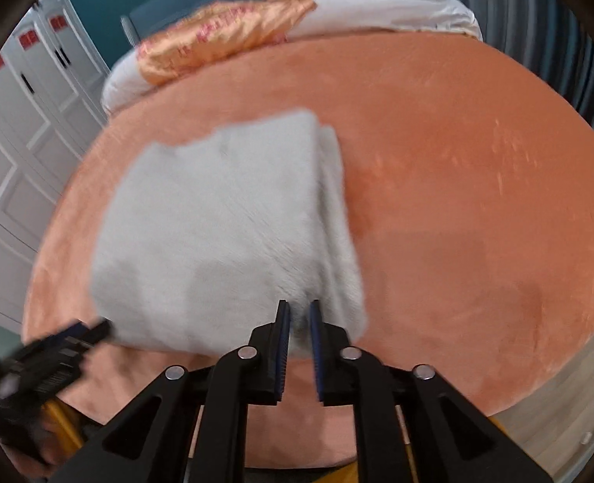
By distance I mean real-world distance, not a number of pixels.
The distance of the point at column 245, row 387 from the point at column 113, row 216 is about 0.244m.
The photo places the folded white knit garment at column 221, row 233 at a depth of 0.161m.
The depth of the point at column 228, row 246 is 0.155m.
The point at column 309, row 101 is at a depth of 0.331m.
Between the point at column 477, row 356 and the point at column 245, row 387, the greater distance from the camera belongs to the point at column 477, row 356.
The range from the camera to the point at column 165, row 332 is 0.155m.
